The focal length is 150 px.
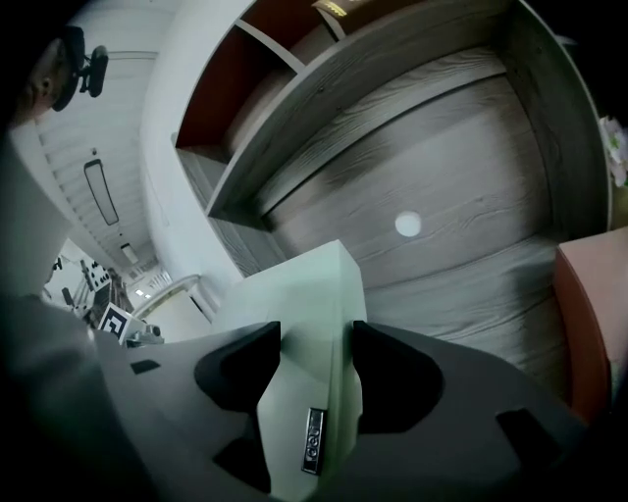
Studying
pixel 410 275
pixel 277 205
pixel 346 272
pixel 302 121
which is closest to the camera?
pixel 346 272

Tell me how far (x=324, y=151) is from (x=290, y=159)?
6.9 centimetres

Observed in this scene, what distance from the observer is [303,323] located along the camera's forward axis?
0.334 ft

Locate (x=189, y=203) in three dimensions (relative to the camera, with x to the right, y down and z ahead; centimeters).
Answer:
(-61.3, -23.4, 58.3)

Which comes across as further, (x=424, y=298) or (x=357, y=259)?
(x=357, y=259)

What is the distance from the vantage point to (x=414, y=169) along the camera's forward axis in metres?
0.19

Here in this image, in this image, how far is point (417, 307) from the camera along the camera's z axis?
0.678ft

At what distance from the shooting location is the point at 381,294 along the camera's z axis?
11.37 inches

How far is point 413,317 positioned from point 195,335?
959mm

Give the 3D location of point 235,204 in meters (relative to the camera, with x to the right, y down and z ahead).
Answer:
(-0.188, -0.111, 0.321)

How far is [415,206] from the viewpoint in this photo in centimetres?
21.7

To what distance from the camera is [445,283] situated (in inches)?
8.09

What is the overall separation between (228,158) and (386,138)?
395 millimetres

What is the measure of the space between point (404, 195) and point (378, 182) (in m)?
0.05

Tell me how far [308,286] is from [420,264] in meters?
0.25

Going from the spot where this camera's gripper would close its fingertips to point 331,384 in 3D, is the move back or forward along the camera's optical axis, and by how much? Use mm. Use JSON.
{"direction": "back", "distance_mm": 34}

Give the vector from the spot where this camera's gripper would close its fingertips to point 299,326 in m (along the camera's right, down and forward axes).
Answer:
(-0.004, 0.002, -0.005)

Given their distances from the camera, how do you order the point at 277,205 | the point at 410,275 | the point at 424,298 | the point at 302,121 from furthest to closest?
the point at 277,205, the point at 410,275, the point at 424,298, the point at 302,121

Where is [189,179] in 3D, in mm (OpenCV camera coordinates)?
(-283, -161, 258)

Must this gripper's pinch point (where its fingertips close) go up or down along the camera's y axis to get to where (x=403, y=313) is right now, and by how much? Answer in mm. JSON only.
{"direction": "down", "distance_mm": 51}

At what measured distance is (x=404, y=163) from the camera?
19.4 centimetres

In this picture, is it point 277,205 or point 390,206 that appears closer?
point 390,206

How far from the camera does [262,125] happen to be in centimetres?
13.8

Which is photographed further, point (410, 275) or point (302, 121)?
point (410, 275)

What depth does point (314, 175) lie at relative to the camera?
10.49 inches

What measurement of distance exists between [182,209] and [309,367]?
1.00 m

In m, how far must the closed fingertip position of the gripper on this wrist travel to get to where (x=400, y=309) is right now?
0.20
